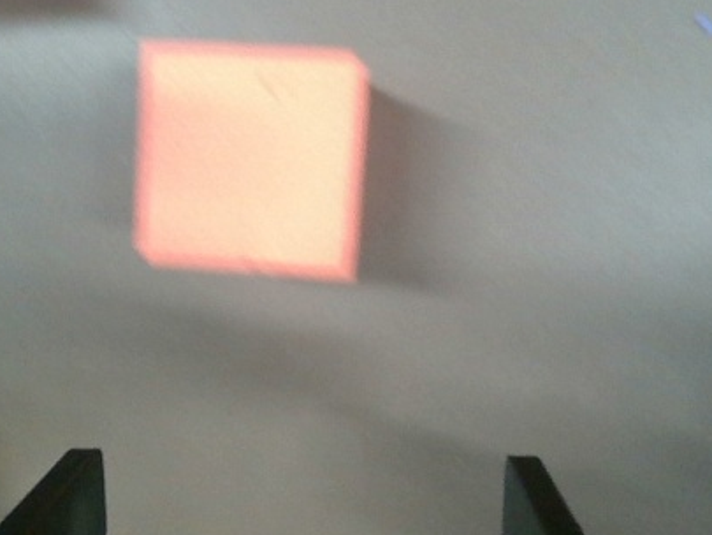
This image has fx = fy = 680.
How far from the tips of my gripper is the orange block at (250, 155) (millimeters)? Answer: 87 mm
